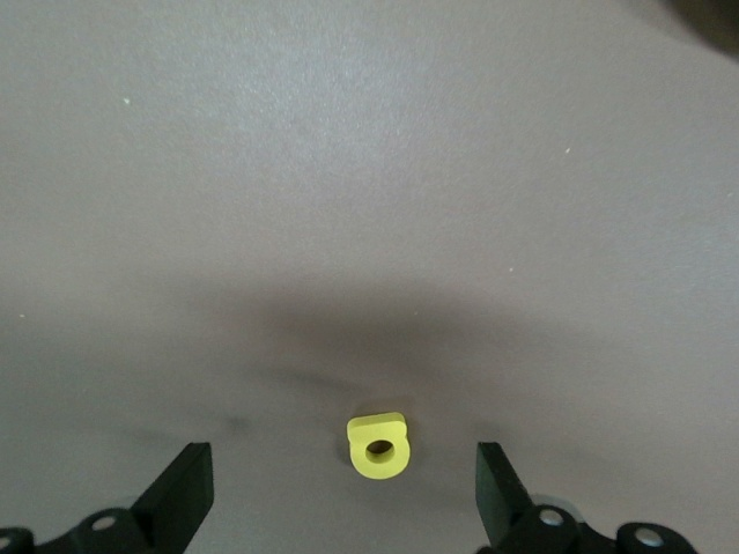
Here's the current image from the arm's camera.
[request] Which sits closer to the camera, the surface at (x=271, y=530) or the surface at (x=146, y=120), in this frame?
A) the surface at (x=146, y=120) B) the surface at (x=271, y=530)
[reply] A)
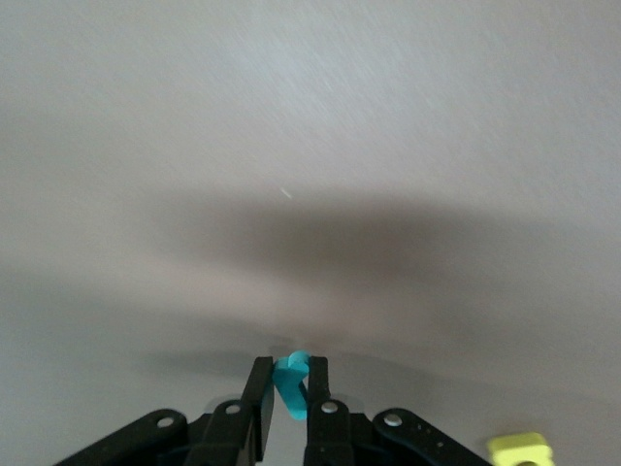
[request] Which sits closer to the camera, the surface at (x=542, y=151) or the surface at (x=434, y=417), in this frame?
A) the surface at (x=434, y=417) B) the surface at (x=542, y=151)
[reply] B)
